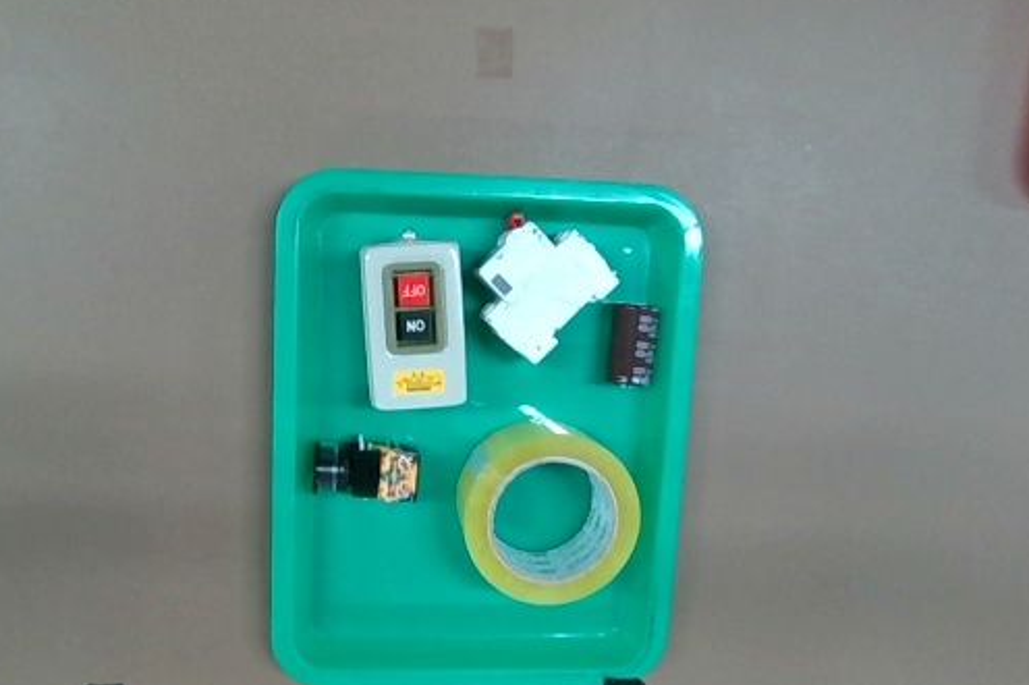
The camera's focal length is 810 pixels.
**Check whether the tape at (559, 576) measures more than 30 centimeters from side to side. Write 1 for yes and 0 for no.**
0

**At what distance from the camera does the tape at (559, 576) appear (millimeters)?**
514 millimeters.

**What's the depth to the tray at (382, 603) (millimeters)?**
549 millimeters.

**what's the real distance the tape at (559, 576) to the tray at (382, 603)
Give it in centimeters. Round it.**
12 centimeters.

